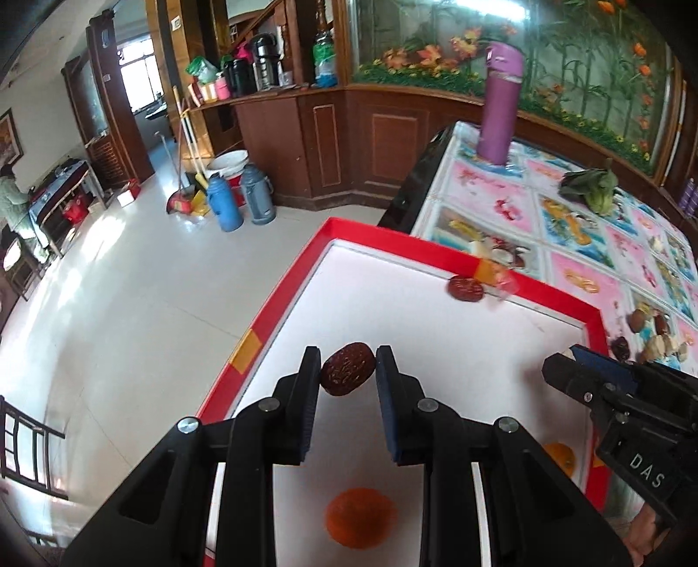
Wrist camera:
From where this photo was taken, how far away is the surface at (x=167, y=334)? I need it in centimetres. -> Close to 105.3 centimetres.
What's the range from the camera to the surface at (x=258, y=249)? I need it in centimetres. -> The surface at (x=258, y=249) sits about 137.6 centimetres away.
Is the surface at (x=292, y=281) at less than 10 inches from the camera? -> Yes.
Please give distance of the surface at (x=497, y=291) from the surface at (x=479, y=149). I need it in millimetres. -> Roughly 338 millimetres.
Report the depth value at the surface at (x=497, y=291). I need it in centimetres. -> Roughly 19.5 centimetres from the viewpoint.
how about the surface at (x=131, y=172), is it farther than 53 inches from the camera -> Yes.
